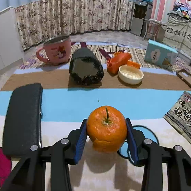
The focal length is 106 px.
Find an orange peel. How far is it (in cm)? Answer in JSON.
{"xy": [107, 128], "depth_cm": 9.1}
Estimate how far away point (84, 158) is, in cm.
12.3
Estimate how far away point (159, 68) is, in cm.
30.8
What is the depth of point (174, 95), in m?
0.228
